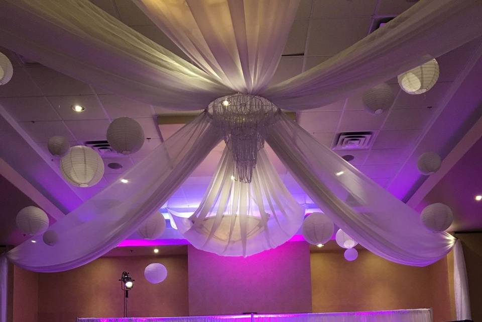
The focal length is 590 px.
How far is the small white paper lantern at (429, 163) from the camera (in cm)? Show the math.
Opposite edges: (416, 162), (441, 162)
Actual span: about 22.5 cm
Span in pixels = 441 - 416 = 25 px
Distance = focal length * actual span / span in pixels = 590 * 22.5 / 25 = 531.0 cm
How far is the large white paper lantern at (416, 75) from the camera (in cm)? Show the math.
Opposite edges: (399, 86), (439, 67)
Actual span: about 29.9 cm
Span in pixels = sqrt((439 - 399)^2 + (86 - 67)^2) = 44 px
Distance = focal length * actual span / span in pixels = 590 * 29.9 / 44 = 400.9 cm
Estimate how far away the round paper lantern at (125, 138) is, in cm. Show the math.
Opposite edges: (106, 135), (144, 135)
Actual span: about 25.9 cm
Span in pixels = 144 - 106 = 38 px
Distance = focal length * actual span / span in pixels = 590 * 25.9 / 38 = 402.1 cm
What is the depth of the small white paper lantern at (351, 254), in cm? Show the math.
Opposite edges: (343, 254), (358, 254)
Actual span: about 25.3 cm
Span in pixels = 358 - 343 = 15 px
Distance = focal length * actual span / span in pixels = 590 * 25.3 / 15 = 995.1 cm
